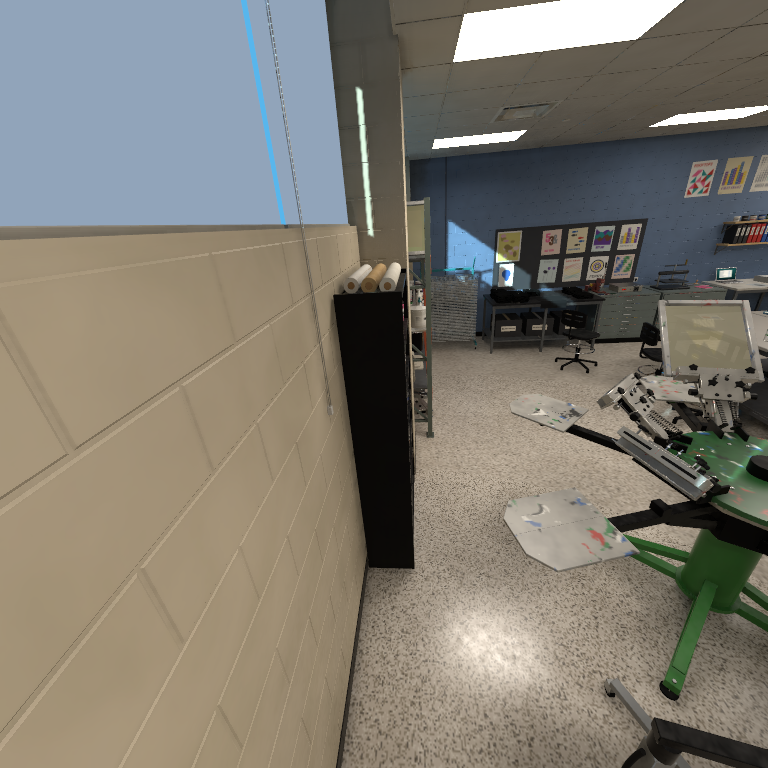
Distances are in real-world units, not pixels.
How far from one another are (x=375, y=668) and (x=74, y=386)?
221.8cm

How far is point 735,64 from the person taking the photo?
2.79 m

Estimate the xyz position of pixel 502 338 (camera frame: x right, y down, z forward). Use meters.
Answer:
(2.165, -0.831, 6.155)

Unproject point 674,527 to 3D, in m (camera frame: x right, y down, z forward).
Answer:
(2.238, 1.106, 2.596)

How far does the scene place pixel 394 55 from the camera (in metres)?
2.00

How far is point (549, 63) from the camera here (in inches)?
98.67

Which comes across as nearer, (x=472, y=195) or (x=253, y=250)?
(x=253, y=250)

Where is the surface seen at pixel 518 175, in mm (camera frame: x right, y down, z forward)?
(2339, -3626, 5858)

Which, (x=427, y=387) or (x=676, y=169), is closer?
(x=427, y=387)

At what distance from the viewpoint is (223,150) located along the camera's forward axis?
0.81 m

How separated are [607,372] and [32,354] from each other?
6087mm

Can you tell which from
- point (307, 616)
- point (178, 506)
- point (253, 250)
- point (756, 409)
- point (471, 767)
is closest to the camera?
point (178, 506)

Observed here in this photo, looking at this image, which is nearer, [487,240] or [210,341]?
[210,341]

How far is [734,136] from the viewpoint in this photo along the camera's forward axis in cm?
539.7

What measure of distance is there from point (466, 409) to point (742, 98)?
4629 mm

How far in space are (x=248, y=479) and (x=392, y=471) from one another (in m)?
1.35

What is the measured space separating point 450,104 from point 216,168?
3427mm

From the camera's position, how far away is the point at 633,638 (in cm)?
194.8

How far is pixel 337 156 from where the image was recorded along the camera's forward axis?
204.4cm

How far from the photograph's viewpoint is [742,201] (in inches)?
226.55

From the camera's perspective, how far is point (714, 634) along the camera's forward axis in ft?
6.36

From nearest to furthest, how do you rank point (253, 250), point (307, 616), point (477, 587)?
point (253, 250)
point (307, 616)
point (477, 587)

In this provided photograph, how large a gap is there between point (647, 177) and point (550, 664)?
728.5 cm
